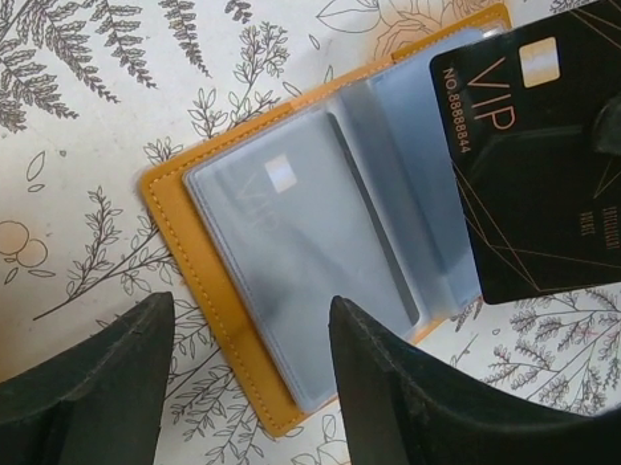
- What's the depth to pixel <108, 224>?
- 15.4 cm or so.
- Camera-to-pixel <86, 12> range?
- That's 14.7 cm.
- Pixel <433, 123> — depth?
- I'd estimate 18.9 cm.
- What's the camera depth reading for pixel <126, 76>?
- Its depth is about 15.4 cm.
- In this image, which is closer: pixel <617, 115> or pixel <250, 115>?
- Pixel <617, 115> is nearer the lens.
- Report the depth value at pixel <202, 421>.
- About 17.3 cm from the camera.
